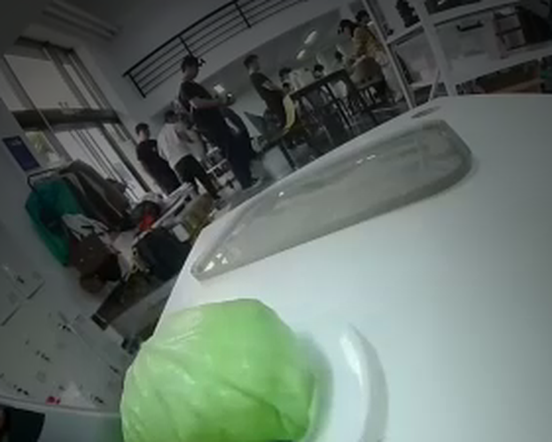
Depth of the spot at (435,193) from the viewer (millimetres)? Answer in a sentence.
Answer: Measured from the camera, the spot at (435,193) is 234 millimetres away.
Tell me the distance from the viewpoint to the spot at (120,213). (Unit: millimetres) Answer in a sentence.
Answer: The spot at (120,213) is at a depth of 3171 millimetres.
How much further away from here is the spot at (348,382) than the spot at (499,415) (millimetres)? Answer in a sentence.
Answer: The spot at (348,382) is more remote from the camera than the spot at (499,415) by 47 millimetres.
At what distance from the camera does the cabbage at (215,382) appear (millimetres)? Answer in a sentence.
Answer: The cabbage at (215,382) sits 100 millimetres from the camera.
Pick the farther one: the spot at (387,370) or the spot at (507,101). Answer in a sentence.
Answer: Of the spot at (387,370) and the spot at (507,101), the camera is farther from the spot at (507,101).
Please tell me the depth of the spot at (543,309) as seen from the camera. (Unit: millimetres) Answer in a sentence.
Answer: The z-distance from the camera to the spot at (543,309) is 94 millimetres.
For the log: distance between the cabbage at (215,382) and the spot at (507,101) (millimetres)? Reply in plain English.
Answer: Straight-line distance, the cabbage at (215,382) to the spot at (507,101): 508 millimetres.
